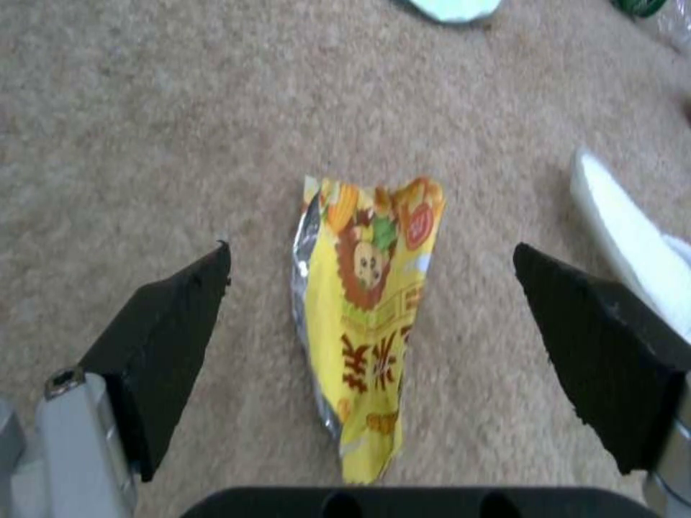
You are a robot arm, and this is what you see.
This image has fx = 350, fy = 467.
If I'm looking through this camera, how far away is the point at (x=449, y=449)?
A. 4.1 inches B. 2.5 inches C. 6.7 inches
C
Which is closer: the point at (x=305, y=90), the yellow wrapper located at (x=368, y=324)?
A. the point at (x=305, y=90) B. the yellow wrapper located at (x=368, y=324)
B
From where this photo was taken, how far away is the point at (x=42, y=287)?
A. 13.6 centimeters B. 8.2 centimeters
A
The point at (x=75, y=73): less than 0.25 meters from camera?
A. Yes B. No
A
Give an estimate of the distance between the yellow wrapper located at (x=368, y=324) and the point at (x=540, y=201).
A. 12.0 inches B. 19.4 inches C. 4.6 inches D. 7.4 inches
D
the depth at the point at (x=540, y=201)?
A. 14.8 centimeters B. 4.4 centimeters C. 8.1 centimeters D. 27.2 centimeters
D
